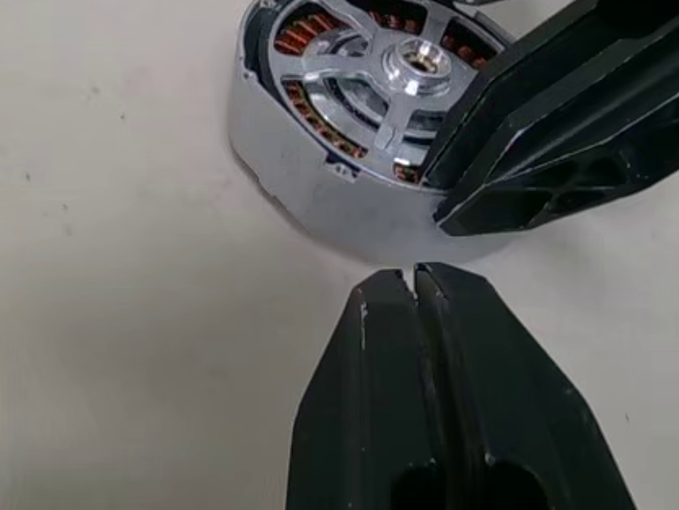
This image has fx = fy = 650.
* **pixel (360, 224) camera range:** 0.152 m
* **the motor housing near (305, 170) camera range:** 0.147 m
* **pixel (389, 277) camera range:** 0.092 m
